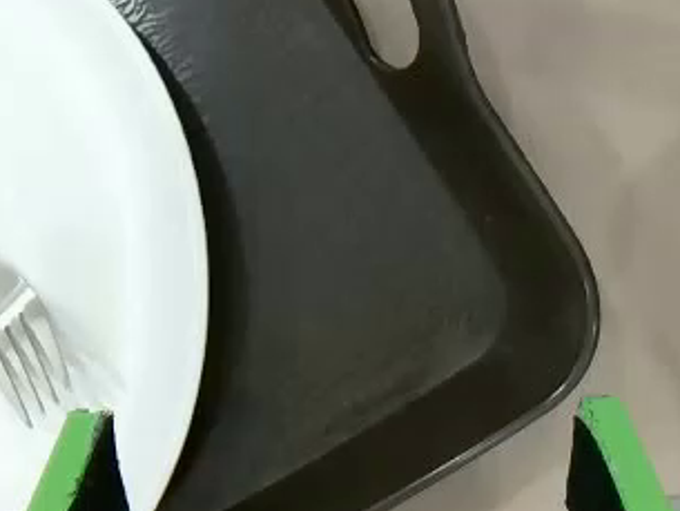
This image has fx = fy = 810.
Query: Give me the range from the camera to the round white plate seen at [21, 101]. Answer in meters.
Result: 0.235 m.
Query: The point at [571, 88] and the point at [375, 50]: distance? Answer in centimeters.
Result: 6.2 cm
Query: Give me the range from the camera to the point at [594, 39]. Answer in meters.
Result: Roughly 0.238 m.
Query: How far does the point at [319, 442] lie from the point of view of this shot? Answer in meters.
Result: The camera is 0.240 m from the point at [319, 442].
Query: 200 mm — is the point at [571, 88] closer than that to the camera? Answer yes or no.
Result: No.
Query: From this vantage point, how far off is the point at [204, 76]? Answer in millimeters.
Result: It's about 248 mm away.
